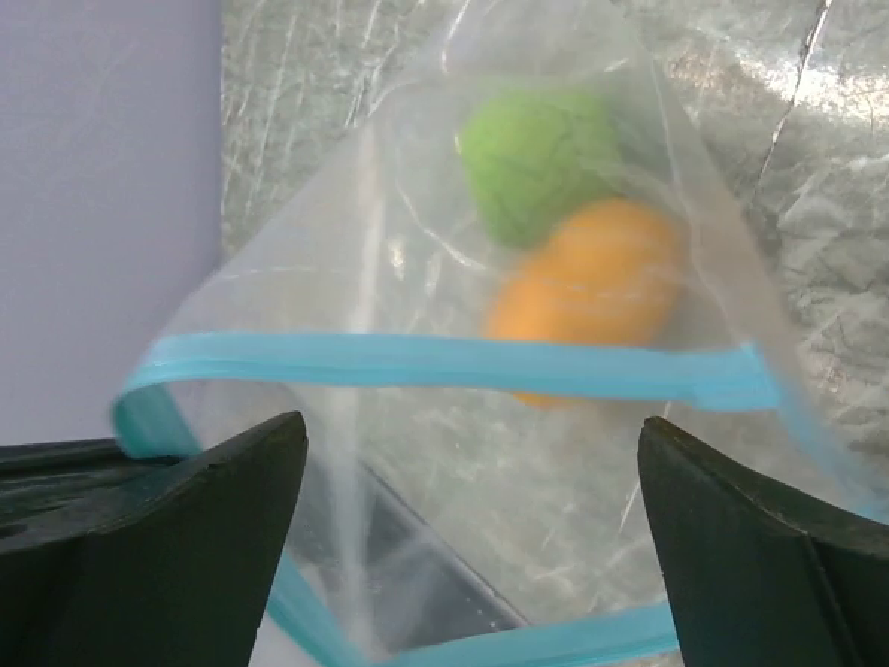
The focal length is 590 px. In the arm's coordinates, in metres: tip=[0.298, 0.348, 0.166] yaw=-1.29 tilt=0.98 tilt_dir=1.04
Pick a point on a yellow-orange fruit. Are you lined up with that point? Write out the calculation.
Yellow-orange fruit: at (601, 284)
Spot straight below the gripper: (721, 346)
Offset right in the image: about -0.037 m
Offset up in the image: about 0.025 m
Image right, in the arm's axes = (cos(yaw), sin(yaw)) = (cos(-1.29), sin(-1.29)) = (0.277, -0.961)
Image up, in the arm's axes = (-sin(yaw), cos(yaw)) = (0.961, 0.277)
Move = offset right * image right + offset up * image up = -0.037 * (0.277, -0.961) + 0.025 * (0.961, 0.277) = (0.014, 0.042) m
New position = tip + move = (0.298, 0.348) + (0.014, 0.042) = (0.312, 0.390) m
Distance to move = sqrt(0.014^2 + 0.042^2) = 0.044 m
Lined up (within 0.02 m)? 0.044 >= 0.02, so no
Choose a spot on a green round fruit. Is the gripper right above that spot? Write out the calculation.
Green round fruit: at (561, 148)
Spot straight below the gripper: (721, 346)
Offset right in the image: about -0.072 m
Offset up in the image: about 0.082 m
Image right, in the arm's axes = (cos(yaw), sin(yaw)) = (cos(-1.29), sin(-1.29)) = (0.277, -0.961)
Image up, in the arm's axes = (-sin(yaw), cos(yaw)) = (0.961, 0.277)
Move = offset right * image right + offset up * image up = -0.072 * (0.277, -0.961) + 0.082 * (0.961, 0.277) = (0.059, 0.092) m
New position = tip + move = (0.298, 0.348) + (0.059, 0.092) = (0.357, 0.440) m
Distance to move = sqrt(0.059^2 + 0.092^2) = 0.109 m
Lined up (within 0.02 m)? 0.109 >= 0.02, so no
